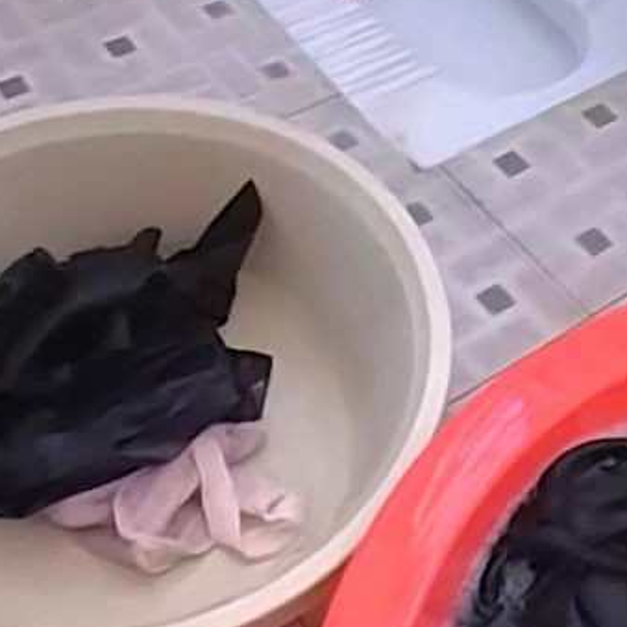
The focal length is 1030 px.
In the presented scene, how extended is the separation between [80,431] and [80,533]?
0.227ft

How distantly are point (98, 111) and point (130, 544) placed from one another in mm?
271

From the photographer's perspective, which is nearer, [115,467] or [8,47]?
[115,467]

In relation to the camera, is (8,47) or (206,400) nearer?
(206,400)

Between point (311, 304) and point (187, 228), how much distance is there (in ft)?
0.352

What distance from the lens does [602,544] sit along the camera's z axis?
0.510 metres

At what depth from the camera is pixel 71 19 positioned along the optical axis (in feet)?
3.104

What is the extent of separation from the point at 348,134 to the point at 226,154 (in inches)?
7.78

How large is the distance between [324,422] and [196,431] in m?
0.195

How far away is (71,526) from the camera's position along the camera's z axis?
0.628 metres

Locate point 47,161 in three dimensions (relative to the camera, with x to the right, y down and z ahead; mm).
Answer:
(-168, -97, 664)

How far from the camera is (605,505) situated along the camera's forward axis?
522mm

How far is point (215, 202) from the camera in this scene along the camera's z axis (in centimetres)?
69.7

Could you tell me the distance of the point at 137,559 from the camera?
60.8cm

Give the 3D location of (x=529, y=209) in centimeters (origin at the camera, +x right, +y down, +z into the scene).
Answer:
(17.3, -8.3, 80.8)

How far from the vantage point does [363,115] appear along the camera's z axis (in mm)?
899

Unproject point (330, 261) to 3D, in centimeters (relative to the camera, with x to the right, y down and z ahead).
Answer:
(1.2, -3.7, 71.9)

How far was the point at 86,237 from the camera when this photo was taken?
69.4 cm

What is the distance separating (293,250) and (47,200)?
167 mm

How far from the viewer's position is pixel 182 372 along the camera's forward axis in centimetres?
61.1
